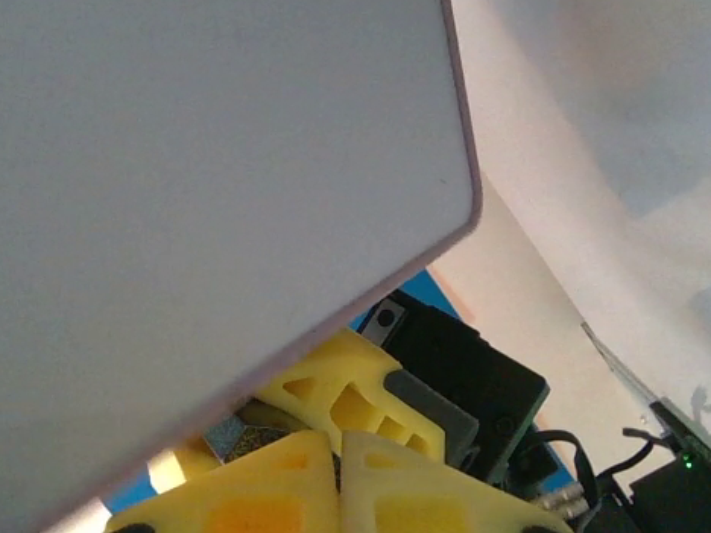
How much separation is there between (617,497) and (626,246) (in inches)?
11.68

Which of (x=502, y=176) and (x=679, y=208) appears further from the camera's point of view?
(x=502, y=176)

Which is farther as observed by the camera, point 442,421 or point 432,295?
point 432,295

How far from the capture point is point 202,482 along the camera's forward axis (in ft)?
0.240

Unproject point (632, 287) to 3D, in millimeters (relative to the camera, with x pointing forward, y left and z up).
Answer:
(352, -160, -12)

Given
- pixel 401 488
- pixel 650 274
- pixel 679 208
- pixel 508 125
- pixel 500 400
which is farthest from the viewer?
pixel 508 125

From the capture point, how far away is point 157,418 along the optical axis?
0.088 metres

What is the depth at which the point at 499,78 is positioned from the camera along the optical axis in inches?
12.63

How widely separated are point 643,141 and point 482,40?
13.3cm

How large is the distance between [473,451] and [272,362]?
3.19 inches

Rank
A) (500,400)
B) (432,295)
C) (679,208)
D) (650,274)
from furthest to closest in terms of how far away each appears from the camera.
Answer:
(432,295)
(650,274)
(679,208)
(500,400)

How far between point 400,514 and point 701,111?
0.123 meters

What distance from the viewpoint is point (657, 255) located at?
25.9cm

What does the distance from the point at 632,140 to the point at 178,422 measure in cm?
17.1

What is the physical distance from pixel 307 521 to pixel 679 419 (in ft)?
1.799

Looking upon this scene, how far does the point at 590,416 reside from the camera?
0.831 metres

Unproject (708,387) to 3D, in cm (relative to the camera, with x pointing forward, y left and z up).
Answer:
(33.6, -19.3, -6.6)

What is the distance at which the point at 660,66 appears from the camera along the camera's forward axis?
14.6cm

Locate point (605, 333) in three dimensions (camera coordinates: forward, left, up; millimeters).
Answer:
(615, -252, -67)

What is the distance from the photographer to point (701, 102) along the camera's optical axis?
14.0 centimetres

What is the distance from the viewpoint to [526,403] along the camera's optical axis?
164mm

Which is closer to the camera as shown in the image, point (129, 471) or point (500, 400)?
point (129, 471)

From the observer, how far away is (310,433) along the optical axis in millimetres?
87
